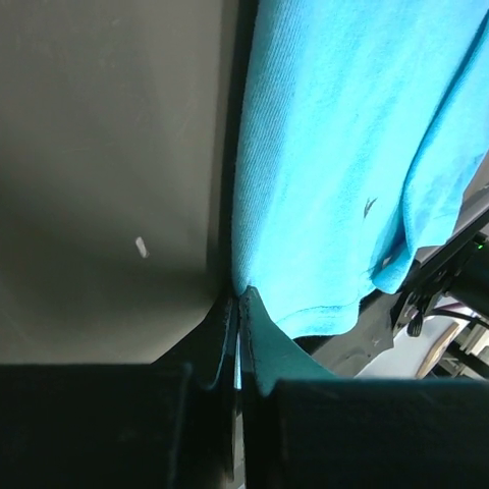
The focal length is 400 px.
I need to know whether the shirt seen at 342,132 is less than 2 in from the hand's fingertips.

no

